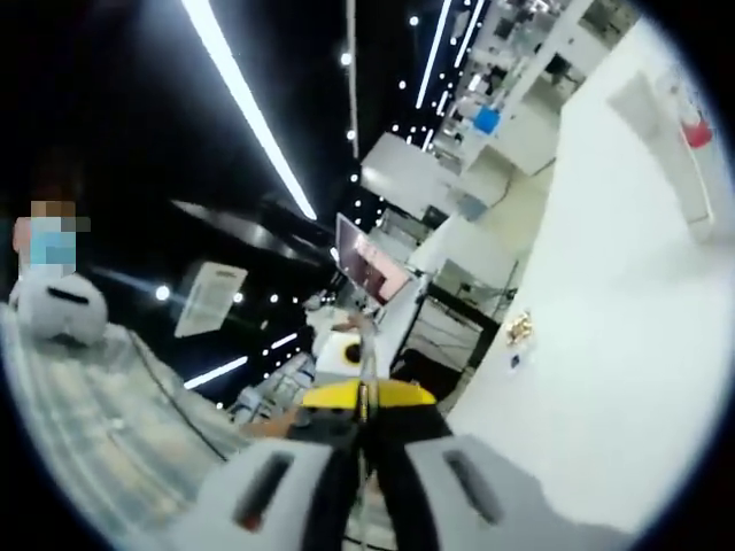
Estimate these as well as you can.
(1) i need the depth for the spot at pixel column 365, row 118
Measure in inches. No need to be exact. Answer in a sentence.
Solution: The distance between the lens and the spot at pixel column 365, row 118 is 146 in.
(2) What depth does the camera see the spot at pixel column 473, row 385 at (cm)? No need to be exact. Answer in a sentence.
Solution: The spot at pixel column 473, row 385 is at a depth of 40 cm.
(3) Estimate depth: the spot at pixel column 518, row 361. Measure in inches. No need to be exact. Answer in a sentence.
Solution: The camera sees the spot at pixel column 518, row 361 at a depth of 13 in.
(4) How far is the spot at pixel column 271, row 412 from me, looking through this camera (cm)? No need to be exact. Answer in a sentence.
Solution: The spot at pixel column 271, row 412 appears at a camera distance of 435 cm.
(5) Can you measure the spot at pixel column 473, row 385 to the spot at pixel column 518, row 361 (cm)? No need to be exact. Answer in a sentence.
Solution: The estimated distance from the spot at pixel column 518, row 361 to the spot at pixel column 473, row 385 is 12 cm.
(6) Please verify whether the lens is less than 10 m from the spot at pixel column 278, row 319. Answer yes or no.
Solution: yes
